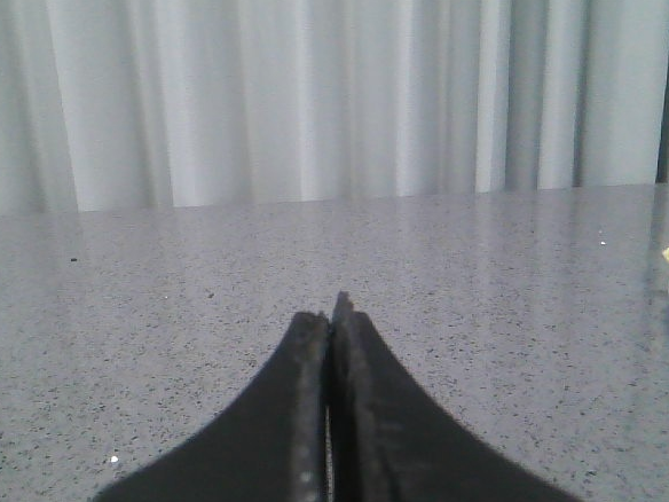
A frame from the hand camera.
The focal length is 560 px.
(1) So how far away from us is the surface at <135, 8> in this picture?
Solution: 27.7 in.
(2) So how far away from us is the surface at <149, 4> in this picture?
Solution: 27.1 in.
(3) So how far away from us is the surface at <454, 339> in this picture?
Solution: 14.4 in.
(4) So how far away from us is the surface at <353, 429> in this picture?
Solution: 3.3 in.
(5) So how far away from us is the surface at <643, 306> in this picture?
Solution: 15.8 in.
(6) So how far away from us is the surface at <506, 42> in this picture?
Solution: 27.6 in.
